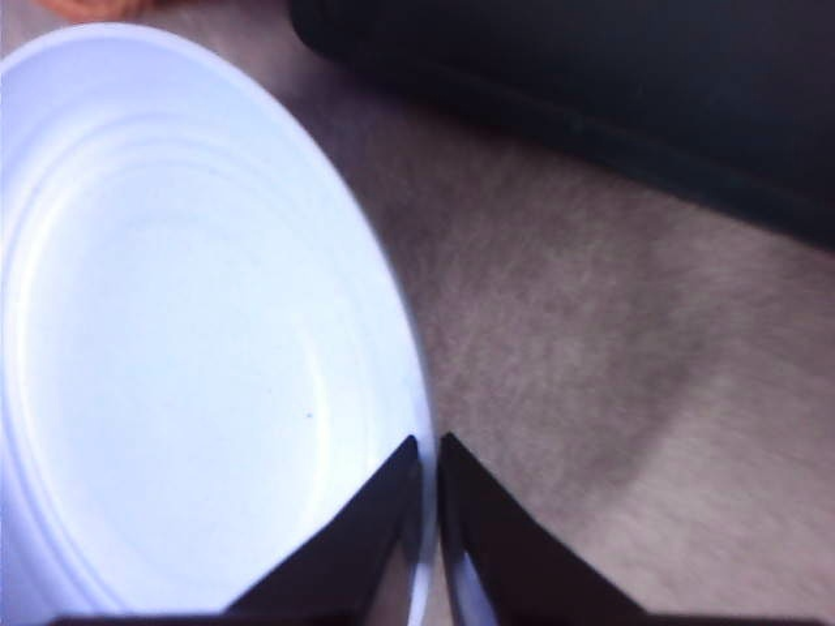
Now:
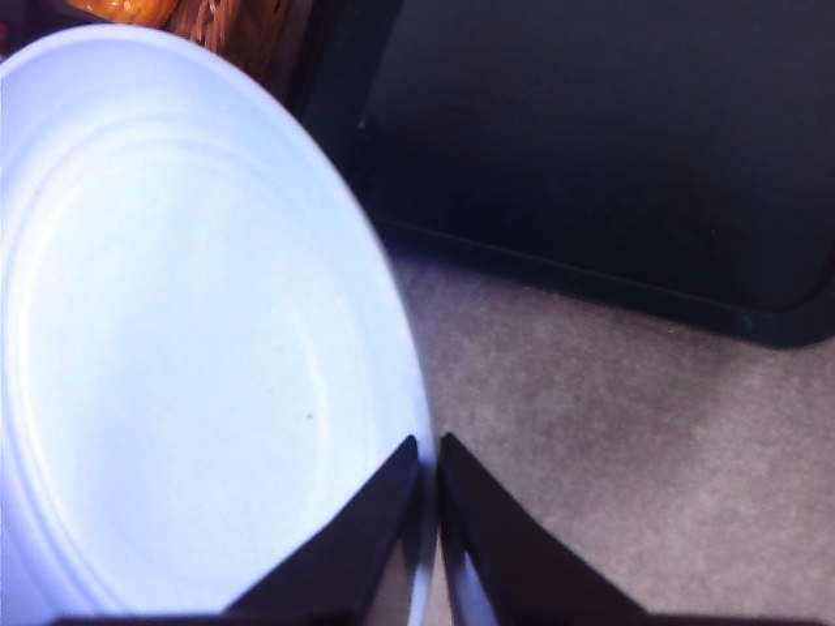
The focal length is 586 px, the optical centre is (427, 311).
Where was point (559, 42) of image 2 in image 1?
out of view
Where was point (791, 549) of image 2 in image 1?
out of view
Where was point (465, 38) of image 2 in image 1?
out of view
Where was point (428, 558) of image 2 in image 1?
on the gripper
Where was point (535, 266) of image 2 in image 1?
[657, 162]
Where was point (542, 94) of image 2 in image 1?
out of view
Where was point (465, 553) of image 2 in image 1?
on the gripper
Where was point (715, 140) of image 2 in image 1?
out of view
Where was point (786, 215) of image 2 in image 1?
out of view
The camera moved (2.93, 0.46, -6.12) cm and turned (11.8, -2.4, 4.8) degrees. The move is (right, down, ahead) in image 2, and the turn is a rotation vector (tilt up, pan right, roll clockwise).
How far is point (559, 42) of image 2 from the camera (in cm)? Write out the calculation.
In image 1: out of view, so can't triangulate
Depth ≈ 24.9 cm
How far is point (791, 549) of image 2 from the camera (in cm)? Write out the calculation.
In image 1: out of view, so can't triangulate
Depth ≈ 19.0 cm
